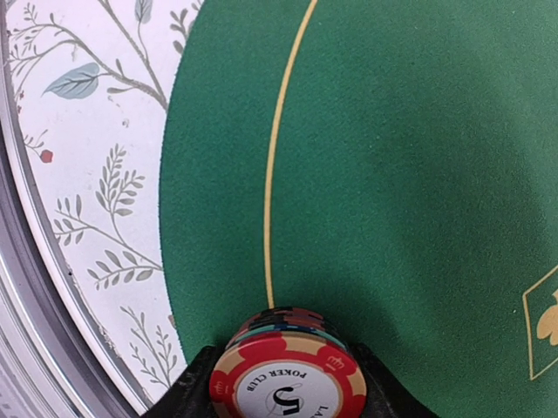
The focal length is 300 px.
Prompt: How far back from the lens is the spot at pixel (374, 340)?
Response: 0.092 m

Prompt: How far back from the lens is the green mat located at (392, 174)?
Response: 0.086 m

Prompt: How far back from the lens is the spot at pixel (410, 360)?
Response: 0.091 m

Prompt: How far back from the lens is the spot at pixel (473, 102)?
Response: 0.081 m

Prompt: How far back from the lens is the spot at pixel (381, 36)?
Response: 0.082 m

